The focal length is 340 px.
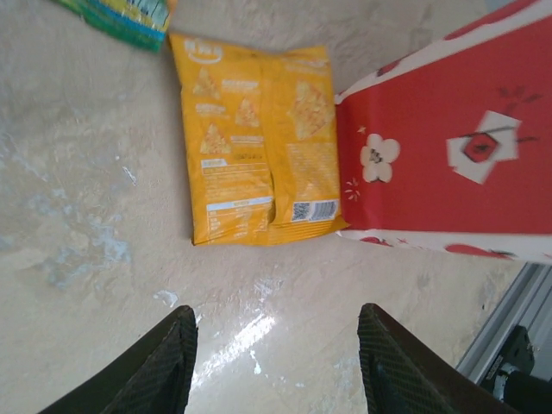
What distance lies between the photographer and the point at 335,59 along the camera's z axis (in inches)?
11.76

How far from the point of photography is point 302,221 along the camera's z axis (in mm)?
252

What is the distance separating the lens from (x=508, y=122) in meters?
0.18

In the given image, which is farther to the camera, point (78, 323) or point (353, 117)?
point (353, 117)

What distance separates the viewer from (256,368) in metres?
0.24

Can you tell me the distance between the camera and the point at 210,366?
8.75 inches

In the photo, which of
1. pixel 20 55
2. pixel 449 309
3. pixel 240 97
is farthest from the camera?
pixel 449 309

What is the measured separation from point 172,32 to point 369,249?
0.24 meters

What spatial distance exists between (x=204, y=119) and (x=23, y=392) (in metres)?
0.17

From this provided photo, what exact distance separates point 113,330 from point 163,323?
0.14 m

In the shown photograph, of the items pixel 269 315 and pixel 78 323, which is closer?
pixel 78 323

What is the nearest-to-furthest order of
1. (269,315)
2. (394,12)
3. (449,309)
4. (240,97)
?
(240,97), (269,315), (394,12), (449,309)

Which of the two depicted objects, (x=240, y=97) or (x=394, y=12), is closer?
(x=240, y=97)

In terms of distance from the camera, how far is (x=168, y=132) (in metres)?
0.21

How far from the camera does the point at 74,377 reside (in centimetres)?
17.9

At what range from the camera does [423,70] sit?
21.4cm

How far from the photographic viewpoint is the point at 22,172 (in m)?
0.17

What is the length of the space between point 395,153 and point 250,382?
191 mm

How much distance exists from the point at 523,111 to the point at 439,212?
71 millimetres

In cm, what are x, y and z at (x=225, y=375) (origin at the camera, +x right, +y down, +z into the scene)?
(-3.2, 11.7, 22.8)

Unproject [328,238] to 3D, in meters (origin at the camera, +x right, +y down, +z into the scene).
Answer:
(0.047, 0.029, 0.285)

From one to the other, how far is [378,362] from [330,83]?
0.23 metres

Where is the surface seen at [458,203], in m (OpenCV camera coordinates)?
(0.112, -0.001, 0.202)
